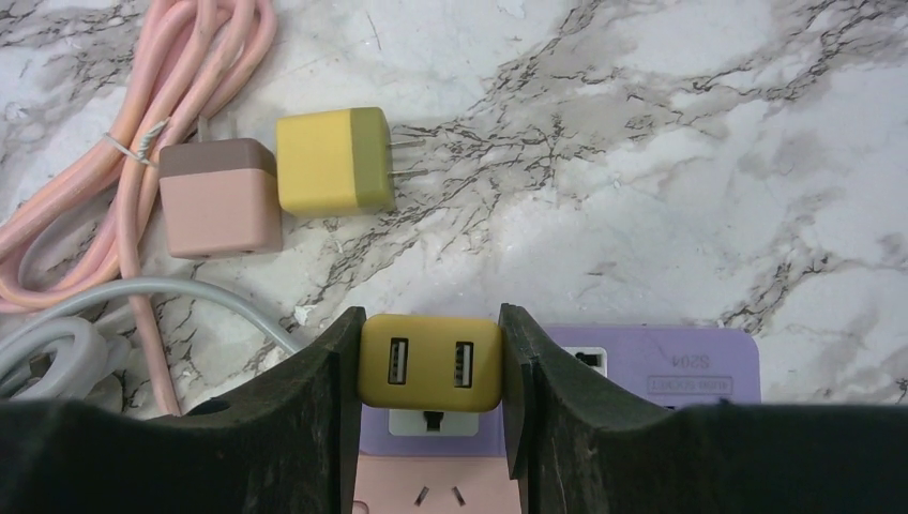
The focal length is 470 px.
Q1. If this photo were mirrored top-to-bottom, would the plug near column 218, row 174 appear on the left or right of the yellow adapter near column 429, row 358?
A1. Left.

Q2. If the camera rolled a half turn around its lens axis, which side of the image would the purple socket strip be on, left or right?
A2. Left.

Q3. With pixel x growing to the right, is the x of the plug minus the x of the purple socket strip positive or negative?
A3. Negative.

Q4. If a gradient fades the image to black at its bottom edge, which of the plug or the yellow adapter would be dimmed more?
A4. The yellow adapter.

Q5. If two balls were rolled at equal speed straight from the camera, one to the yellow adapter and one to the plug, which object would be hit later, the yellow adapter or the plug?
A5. The plug.

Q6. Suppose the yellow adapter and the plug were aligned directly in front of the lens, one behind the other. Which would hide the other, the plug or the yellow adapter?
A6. The yellow adapter.

